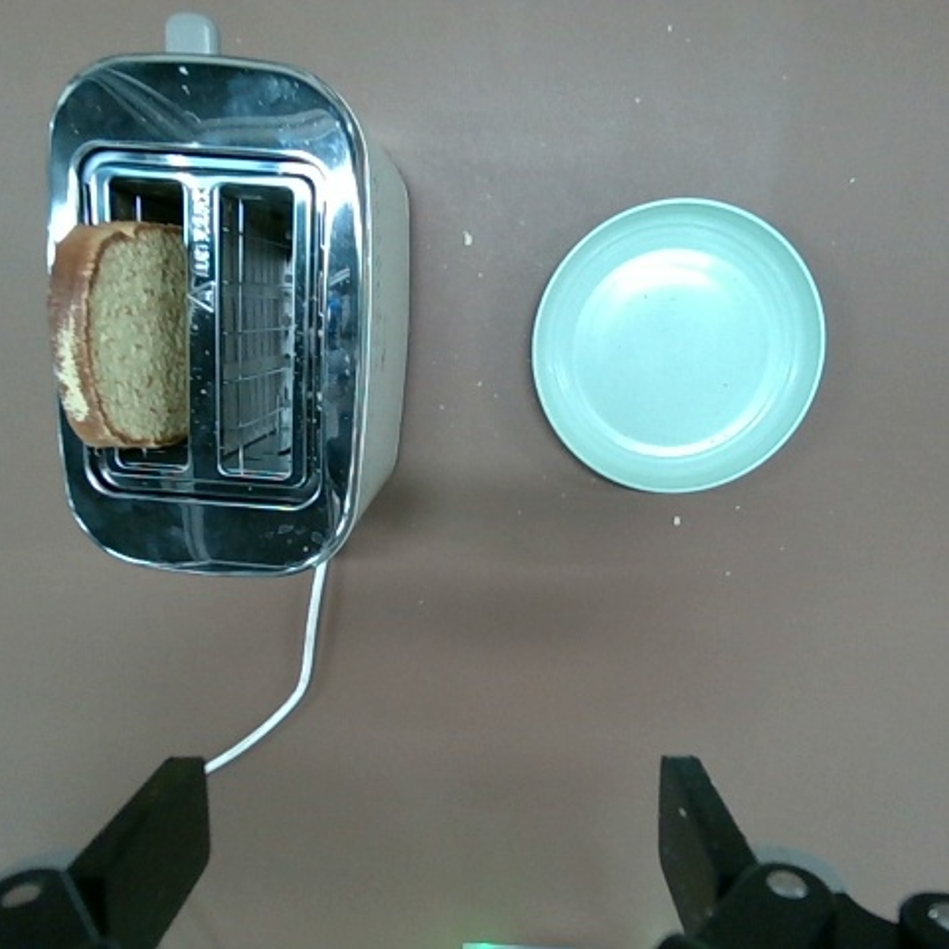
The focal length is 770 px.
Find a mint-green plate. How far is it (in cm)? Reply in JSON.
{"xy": [677, 343], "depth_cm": 53.6}
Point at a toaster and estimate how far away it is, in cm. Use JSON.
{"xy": [350, 295], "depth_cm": 36.3}
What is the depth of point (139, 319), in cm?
35.3
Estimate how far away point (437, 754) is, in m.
0.617
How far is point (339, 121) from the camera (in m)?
0.345
